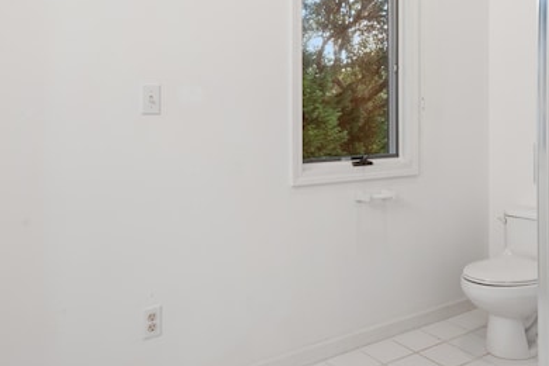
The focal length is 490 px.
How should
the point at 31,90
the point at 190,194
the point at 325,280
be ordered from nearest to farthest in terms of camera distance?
1. the point at 31,90
2. the point at 190,194
3. the point at 325,280

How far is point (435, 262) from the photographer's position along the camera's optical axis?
2.64 metres

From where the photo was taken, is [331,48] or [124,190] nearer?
[124,190]

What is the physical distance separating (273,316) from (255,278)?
0.65 feet

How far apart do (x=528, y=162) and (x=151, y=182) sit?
1991 millimetres

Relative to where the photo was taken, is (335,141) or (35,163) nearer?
(35,163)

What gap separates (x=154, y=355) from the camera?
1891 mm

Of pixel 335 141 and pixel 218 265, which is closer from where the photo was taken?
pixel 218 265

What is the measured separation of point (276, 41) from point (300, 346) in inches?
52.4

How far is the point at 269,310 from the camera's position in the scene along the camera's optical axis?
212 cm

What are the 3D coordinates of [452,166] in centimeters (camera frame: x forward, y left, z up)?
(265, -99, 9)

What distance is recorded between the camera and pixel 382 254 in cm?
243

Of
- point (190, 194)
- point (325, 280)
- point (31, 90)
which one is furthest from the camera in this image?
point (325, 280)

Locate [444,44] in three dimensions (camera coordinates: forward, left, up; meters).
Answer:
(2.54, -0.92, 0.75)

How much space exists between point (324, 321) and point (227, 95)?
112 centimetres

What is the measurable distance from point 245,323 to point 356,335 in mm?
613

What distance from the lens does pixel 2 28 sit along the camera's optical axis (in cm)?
155

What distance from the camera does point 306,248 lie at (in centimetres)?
219

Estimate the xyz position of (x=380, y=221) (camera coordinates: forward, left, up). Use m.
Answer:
(2.41, -0.53, -0.19)

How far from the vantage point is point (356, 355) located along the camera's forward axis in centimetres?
231

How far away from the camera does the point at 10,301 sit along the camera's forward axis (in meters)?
1.65

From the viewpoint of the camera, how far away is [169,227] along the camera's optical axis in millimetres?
1865

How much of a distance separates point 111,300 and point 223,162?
0.62 metres
